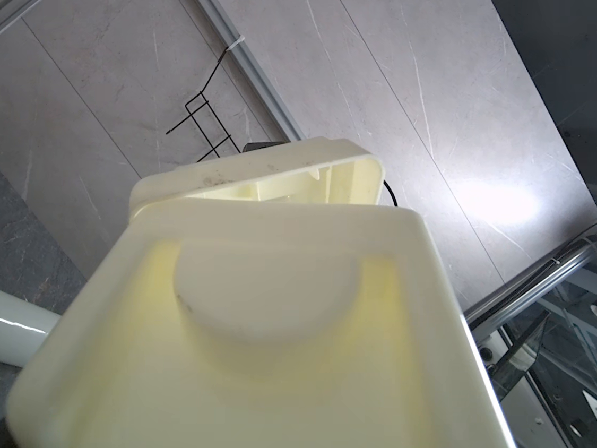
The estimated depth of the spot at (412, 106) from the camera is 0.735 meters.
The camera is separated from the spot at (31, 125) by 0.597 meters.
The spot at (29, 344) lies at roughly 0.393 meters from the camera.
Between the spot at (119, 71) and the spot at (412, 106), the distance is 0.578 meters.
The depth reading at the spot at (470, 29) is 0.722 meters.
